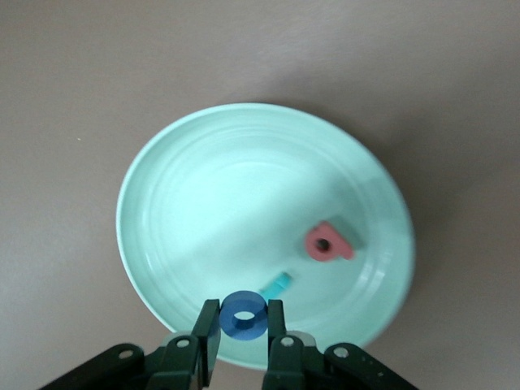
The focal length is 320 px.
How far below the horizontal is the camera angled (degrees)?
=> around 68°
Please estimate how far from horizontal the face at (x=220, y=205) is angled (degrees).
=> around 1°
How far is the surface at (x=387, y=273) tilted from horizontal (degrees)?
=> around 32°
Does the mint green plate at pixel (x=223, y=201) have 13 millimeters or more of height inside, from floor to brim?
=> yes
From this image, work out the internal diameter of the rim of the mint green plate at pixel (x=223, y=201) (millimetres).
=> around 183 millimeters
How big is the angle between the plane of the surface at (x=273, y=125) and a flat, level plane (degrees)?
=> around 36°
